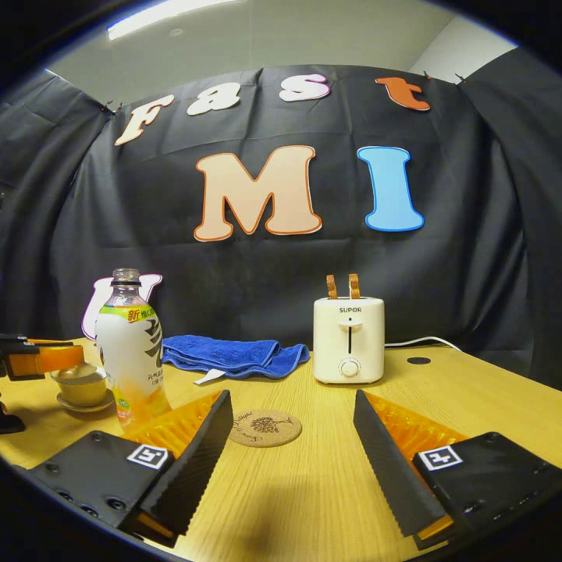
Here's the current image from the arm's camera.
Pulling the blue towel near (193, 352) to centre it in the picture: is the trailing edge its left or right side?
left
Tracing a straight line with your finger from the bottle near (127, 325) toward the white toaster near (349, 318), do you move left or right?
right
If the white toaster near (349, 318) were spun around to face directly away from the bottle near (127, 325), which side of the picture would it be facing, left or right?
right
